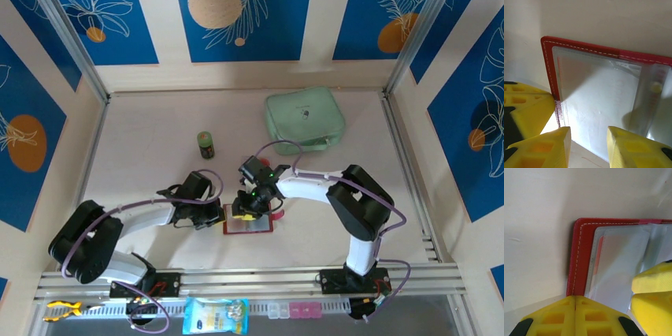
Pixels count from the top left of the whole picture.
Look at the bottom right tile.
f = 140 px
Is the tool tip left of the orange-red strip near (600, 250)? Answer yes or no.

Yes.

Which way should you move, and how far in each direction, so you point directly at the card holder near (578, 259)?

2 mm right, then 31 mm up.

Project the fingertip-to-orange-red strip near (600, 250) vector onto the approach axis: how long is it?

Approx. 15 mm.

